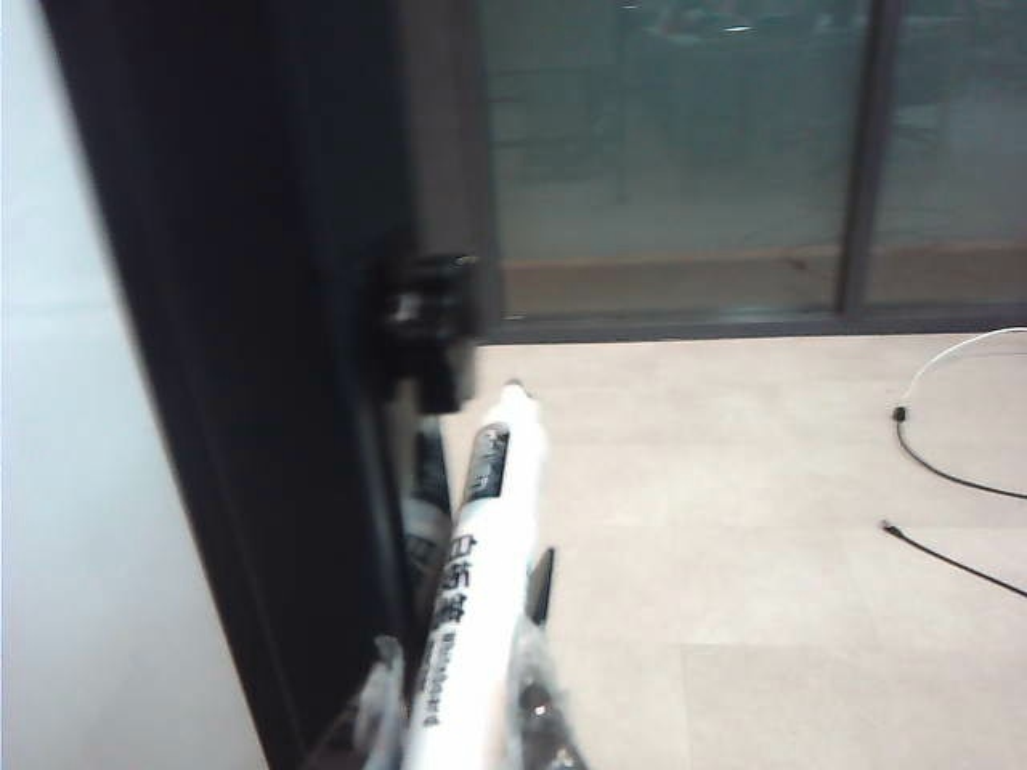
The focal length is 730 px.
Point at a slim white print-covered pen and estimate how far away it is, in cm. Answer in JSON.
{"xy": [458, 717], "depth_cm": 9.3}
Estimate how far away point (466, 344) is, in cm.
10.2
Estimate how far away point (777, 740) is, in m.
1.029
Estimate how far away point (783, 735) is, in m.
1.037
